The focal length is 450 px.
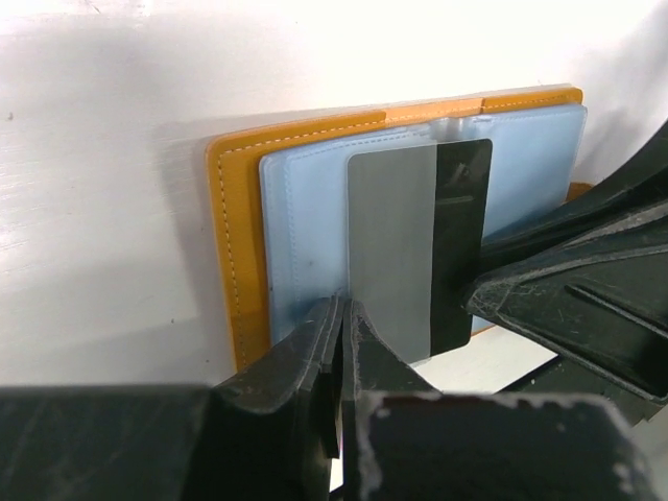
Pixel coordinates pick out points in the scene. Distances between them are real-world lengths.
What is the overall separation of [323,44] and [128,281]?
3.27 inches

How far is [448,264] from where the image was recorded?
0.163 metres

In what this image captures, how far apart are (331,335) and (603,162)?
184 mm

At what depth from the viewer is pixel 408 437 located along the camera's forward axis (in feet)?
0.100

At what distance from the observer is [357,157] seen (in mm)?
133

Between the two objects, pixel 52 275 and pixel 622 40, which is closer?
pixel 52 275

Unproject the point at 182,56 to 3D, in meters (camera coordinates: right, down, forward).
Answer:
(-0.036, -0.046, 0.110)

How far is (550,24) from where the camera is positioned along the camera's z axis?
0.167m

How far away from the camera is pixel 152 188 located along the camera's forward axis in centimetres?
11.7

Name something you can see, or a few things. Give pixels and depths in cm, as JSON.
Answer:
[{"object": "two-tone card", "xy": [418, 245], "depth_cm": 15.4}]

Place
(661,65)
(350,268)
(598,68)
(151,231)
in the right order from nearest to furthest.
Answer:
(151,231) → (350,268) → (598,68) → (661,65)

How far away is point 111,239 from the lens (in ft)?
0.381

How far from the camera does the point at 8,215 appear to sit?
0.104 m

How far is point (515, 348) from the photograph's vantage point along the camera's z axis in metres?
0.233

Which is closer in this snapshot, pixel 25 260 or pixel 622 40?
pixel 25 260

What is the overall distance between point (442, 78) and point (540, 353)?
172mm

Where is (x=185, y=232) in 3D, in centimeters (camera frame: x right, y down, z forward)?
(-4.0, -0.5, 12.5)

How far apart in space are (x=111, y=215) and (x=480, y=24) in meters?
0.130
